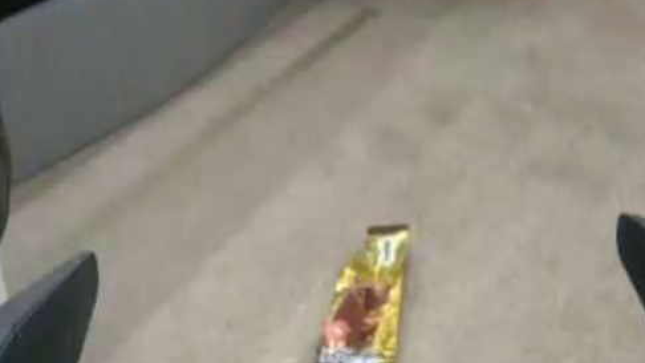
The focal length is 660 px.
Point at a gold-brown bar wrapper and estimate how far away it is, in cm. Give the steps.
Location: (362, 323)
Edges: (330, 312), (400, 320)
Size in the image = √((400 - 330)² + (320 - 312)²) = 70 px
Physical size ≈ 6.9 cm
Distance = focal length · physical size / size in the image = 660 · 6.9 / 70 = 65.1 cm
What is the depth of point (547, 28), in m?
1.234
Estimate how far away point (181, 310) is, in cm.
70.7
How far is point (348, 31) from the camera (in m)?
1.310
